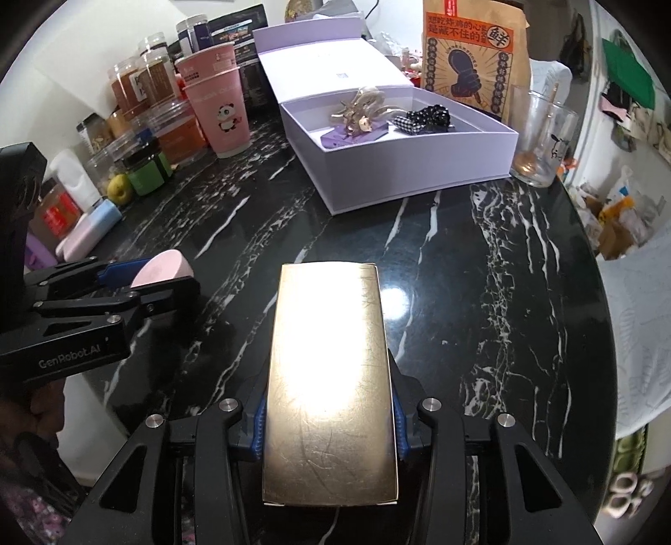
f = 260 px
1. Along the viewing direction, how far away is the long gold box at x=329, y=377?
9.1 cm
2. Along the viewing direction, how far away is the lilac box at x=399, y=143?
17.5 cm
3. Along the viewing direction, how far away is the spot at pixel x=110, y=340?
7.7 cm
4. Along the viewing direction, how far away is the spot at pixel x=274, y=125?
39.9 cm
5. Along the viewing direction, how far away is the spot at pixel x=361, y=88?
30.2 cm
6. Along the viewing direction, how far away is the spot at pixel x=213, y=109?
26.3 cm
